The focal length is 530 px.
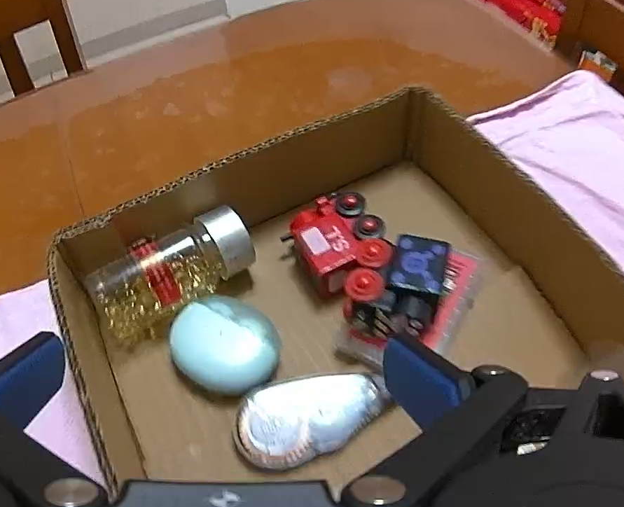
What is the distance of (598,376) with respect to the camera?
91 mm

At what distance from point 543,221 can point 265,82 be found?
0.278m

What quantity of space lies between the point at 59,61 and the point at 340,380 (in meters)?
2.011

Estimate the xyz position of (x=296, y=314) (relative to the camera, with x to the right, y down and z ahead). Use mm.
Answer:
(-8, 34, 294)

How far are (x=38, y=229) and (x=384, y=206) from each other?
24.8 centimetres

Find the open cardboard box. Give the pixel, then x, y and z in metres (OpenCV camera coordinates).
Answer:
(539, 193), at (0.123, -0.030, 0.261)

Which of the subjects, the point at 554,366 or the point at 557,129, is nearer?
the point at 554,366

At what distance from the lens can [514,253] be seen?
30.1cm

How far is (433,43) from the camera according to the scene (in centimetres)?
47.9

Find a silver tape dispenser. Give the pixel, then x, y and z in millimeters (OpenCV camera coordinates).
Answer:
(312,421), at (2, 79, 237)

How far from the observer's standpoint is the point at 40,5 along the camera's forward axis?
0.574 metres

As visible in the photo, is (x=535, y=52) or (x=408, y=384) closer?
(x=408, y=384)

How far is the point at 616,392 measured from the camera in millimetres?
84

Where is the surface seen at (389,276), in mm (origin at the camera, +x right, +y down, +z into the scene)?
(38, 12, 255)

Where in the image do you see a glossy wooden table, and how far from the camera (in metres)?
(91, 158), 0.391 metres

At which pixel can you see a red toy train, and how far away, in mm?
(336,246), 284 mm

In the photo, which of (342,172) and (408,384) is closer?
(408,384)

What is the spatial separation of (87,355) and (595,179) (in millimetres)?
368

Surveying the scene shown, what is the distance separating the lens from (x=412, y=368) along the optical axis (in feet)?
0.398

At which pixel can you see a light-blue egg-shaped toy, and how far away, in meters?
(225, 344), 0.255 meters

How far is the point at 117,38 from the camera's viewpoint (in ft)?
6.079

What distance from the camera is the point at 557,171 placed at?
14.41 inches
